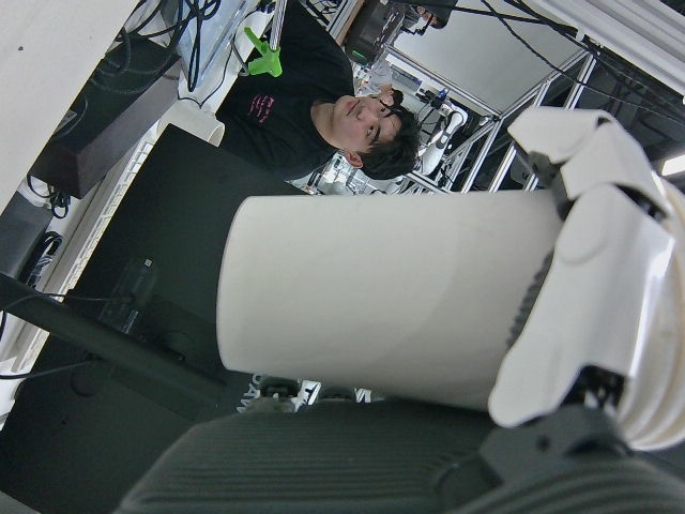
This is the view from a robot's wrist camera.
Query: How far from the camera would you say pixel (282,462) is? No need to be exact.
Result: 9 cm
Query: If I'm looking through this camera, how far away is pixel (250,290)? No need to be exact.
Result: 12 cm
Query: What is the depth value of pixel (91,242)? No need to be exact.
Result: 80 cm
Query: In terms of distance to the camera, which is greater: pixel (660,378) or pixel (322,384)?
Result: pixel (322,384)
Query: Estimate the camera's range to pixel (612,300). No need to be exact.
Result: 8 cm
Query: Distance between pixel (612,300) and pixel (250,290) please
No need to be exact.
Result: 8 cm
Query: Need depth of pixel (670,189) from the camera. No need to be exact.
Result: 9 cm
